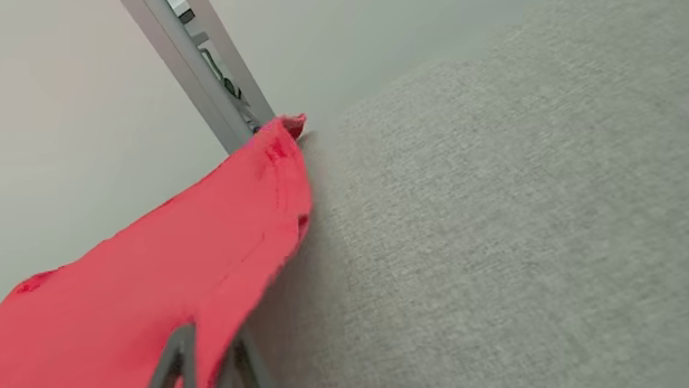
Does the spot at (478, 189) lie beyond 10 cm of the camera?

Yep.

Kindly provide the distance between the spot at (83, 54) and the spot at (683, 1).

47.5 cm.

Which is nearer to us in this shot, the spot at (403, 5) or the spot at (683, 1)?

The spot at (683, 1).

